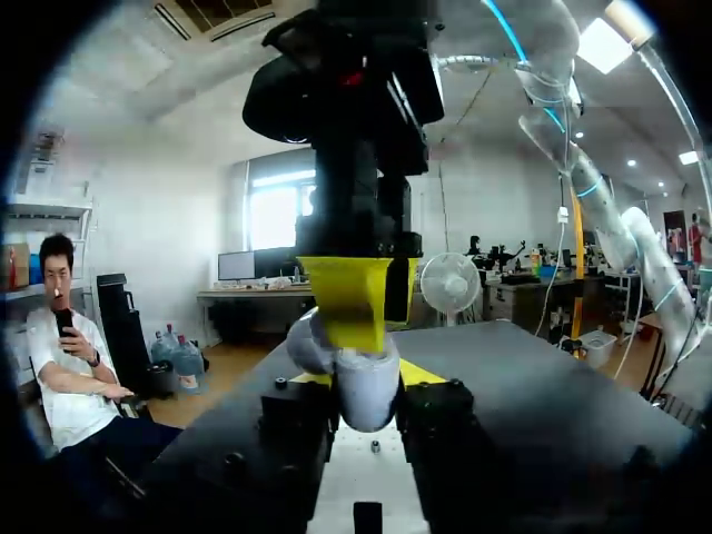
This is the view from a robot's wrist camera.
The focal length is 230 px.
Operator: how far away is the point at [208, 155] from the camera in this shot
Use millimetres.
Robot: 2361 millimetres
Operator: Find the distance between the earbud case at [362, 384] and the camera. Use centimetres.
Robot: 8.3 centimetres
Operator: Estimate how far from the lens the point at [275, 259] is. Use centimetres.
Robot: 265.4 centimetres
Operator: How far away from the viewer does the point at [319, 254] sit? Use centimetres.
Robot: 7.2 centimetres
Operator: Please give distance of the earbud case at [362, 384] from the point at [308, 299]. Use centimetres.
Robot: 229.6 centimetres
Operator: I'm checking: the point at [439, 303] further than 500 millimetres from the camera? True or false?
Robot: true
